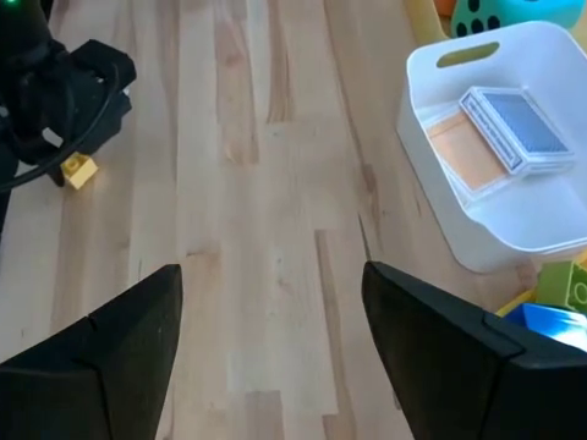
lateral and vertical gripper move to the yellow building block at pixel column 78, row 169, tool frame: Left 17.9 cm and down 4.1 cm.
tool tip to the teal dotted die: 41.1 cm.
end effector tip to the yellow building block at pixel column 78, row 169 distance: 35.4 cm.
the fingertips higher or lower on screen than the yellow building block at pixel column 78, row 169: Lower.
